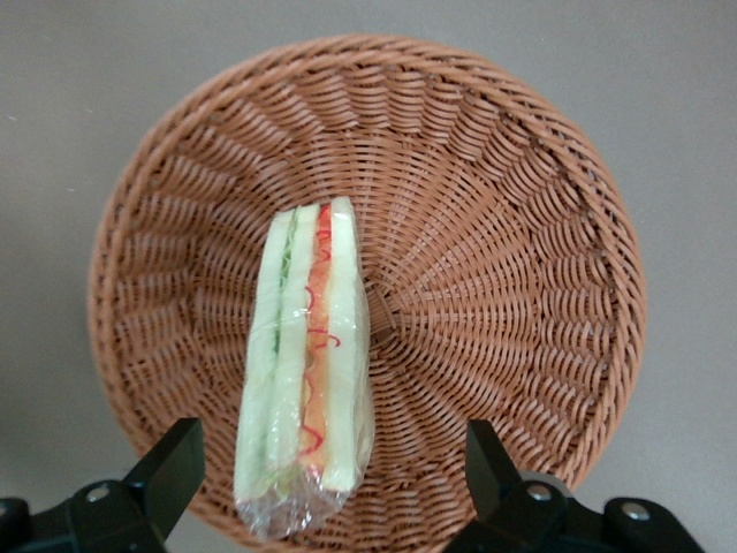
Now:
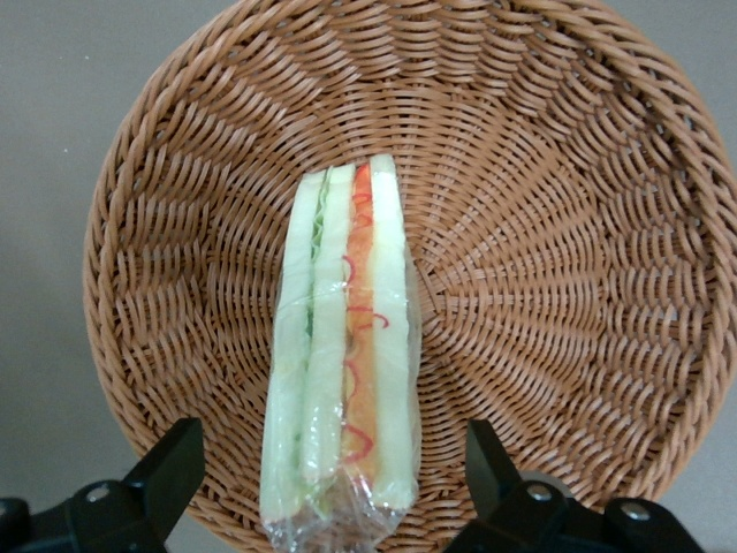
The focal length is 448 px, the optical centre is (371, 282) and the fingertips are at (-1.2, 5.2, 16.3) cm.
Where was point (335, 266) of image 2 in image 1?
[299, 295]
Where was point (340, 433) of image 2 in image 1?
[296, 432]
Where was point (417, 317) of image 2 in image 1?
[365, 337]
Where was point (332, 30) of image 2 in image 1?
[297, 95]
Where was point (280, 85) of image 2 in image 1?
[255, 138]
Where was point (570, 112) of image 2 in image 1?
[500, 159]
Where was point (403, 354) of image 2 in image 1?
[350, 368]
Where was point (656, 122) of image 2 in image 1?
[565, 172]
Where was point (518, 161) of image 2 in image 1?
[460, 199]
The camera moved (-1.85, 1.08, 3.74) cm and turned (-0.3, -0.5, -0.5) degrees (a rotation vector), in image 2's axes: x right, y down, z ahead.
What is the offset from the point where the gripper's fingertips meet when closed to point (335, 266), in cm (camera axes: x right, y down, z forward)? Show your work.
Match in image 1: (299, 295)
Lens distortion: small
Without the rotation = (299, 295) rotated by (0.3, 0.5, 0.5) degrees = (303, 292)
Disparity in x = 303 - 335 = -32 px
Pixels from centre = 303 - 371 = -68 px
Depth = (focal length · move right - pixels from centre · move ahead) / disparity = (448 · (-1.85) - (-68) · 3.74) / (-32) = (-828.8 - (-254.32)) / (-32) = -574.48 / (-32) = 18.0 cm
Right of the camera = (x - centre x) · depth / focal length = (335 - 371) · 18.0 / 448 = -1.4 cm
Down from the camera = (y - centre y) · depth / focal length = (266 - 282) · 18.0 / 448 = -0.6 cm
From the fingertips = (right, down, depth) - fingertips = (-1.4, -0.6, 18.0) - (-1.2, 5.2, 16.3) = (-0.2, -5.8, 1.7) cm
Is that point where the fingertips would close? no
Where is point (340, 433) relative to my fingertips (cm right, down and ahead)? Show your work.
Match in image 1: (296, 432)
Lens distortion: small
Without the rotation = (296, 432) rotated by (0.3, 0.5, 0.5) degrees = (299, 429)
Disparity in x = 299 - 340 = -41 px
Pixels from centre = 299 - 371 = -72 px
Depth = (focal length · move right - pixels from centre · move ahead) / disparity = (448 · (-1.85) - (-72) · 3.74) / (-41) = (-828.8 - (-269.28)) / (-41) = -559.52 / (-41) = 13.6 cm
Right of the camera = (x - centre x) · depth / focal length = (340 - 371) · 13.6 / 448 = -0.9 cm
Down from the camera = (y - centre y) · depth / focal length = (433 - 282) · 13.6 / 448 = 4.6 cm
From the fingertips = (right, down, depth) - fingertips = (-0.9, 4.6, 13.6) - (-1.2, 5.2, 16.3) = (0.3, -0.6, -2.7) cm
Is that point where the fingertips would close? maybe
